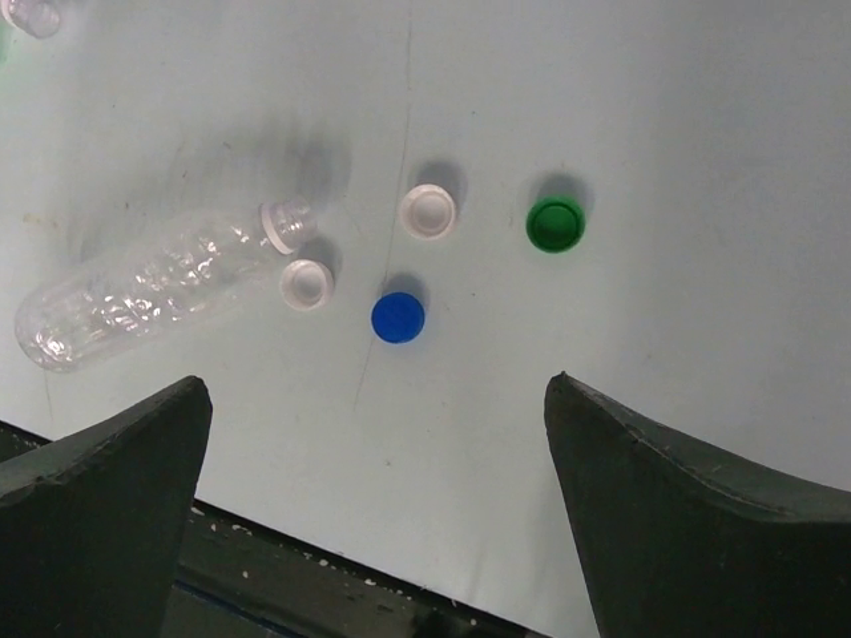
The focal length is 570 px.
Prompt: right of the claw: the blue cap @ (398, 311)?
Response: yes

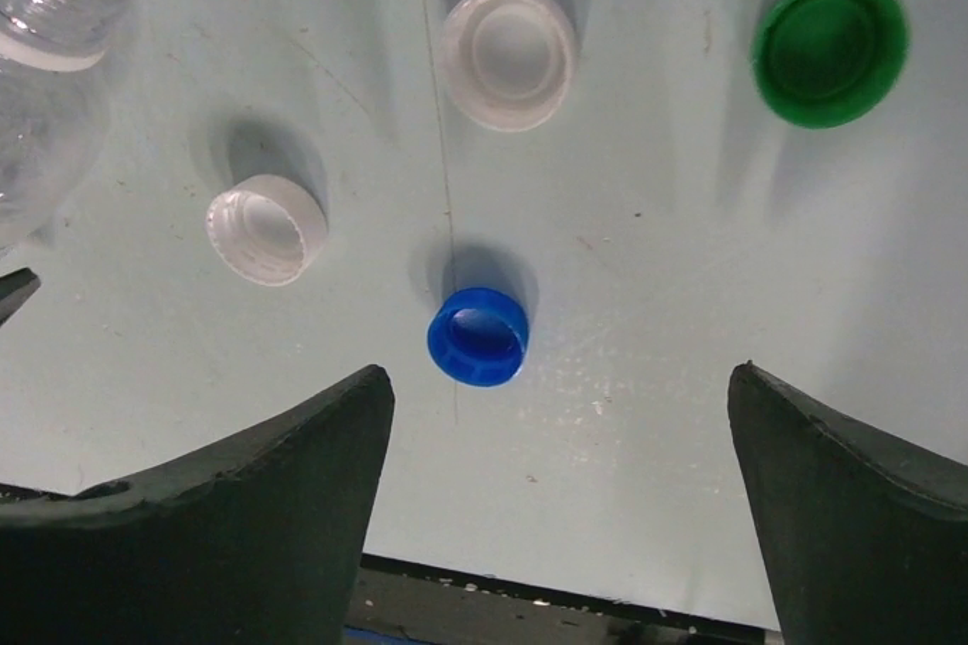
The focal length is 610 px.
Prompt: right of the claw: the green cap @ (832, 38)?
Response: yes

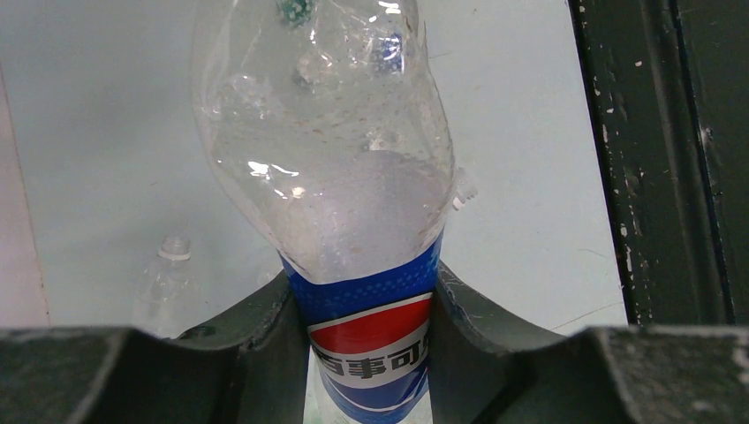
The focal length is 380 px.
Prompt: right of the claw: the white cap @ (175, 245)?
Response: no

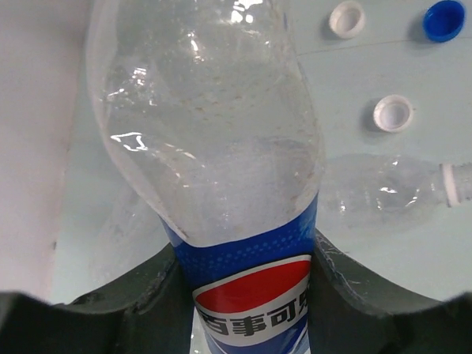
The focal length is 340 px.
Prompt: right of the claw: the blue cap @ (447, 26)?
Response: yes

